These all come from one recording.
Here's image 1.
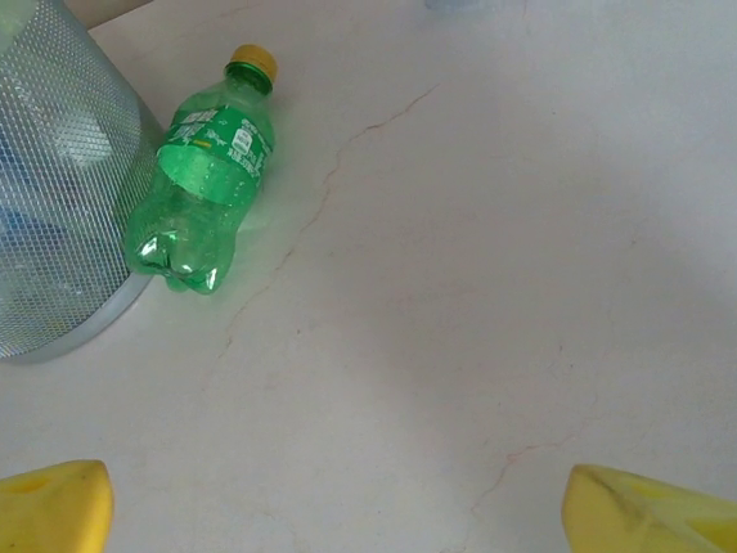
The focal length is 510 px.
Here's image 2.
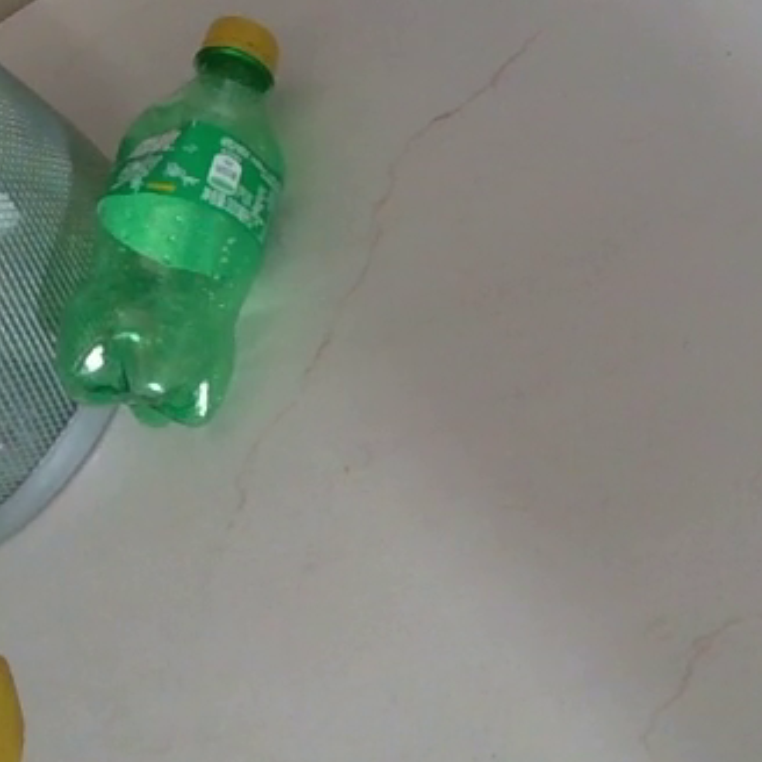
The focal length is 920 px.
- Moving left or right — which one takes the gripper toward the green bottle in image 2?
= left
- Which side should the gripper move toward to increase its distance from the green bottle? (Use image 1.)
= right
